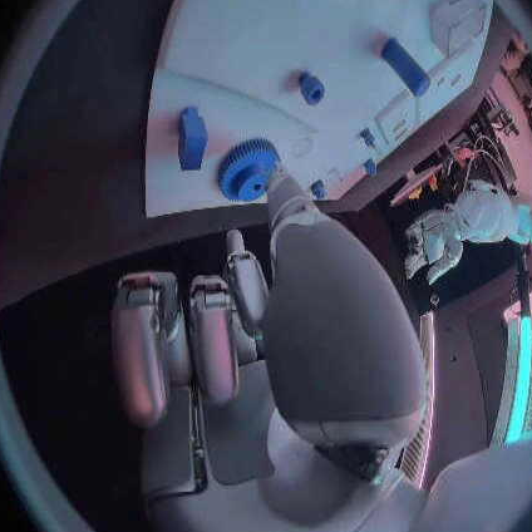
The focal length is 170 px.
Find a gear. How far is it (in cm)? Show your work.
Location: (247, 170)
Edge pixels: (232, 199), (260, 138)
Apparent size = √((260 − 232)² + (199 − 138)²) = 67 px
True size ≈ 5.2 cm
Depth = focal length × true size / apparent size = 170 × 5.2 / 67 = 13.2 cm
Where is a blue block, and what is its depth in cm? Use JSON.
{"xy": [191, 138], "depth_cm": 7.1}
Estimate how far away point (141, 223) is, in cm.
13.4
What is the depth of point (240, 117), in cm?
10.2
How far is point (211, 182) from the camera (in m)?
0.14
